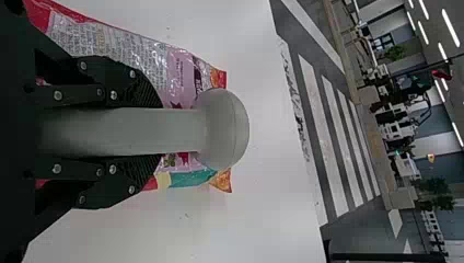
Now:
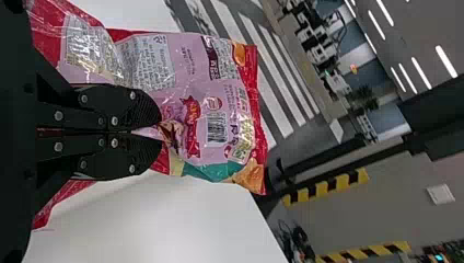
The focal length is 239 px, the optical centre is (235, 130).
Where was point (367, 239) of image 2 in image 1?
out of view
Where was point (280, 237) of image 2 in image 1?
out of view
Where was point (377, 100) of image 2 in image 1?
[452, 199]
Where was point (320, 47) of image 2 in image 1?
[395, 124]
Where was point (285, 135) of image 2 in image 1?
[338, 214]
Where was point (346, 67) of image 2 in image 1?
[421, 152]
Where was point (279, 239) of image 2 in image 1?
out of view
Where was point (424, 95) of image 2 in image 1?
out of view
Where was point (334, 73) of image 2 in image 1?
[406, 156]
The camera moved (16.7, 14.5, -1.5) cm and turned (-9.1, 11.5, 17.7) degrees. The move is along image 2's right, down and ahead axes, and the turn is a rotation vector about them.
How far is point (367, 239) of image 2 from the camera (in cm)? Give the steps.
Same point in image 1: out of view, so can't triangulate
Estimated depth ≈ 201.0 cm
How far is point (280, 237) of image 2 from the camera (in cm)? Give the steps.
Same point in image 1: out of view, so can't triangulate
Estimated depth ≈ 200.7 cm
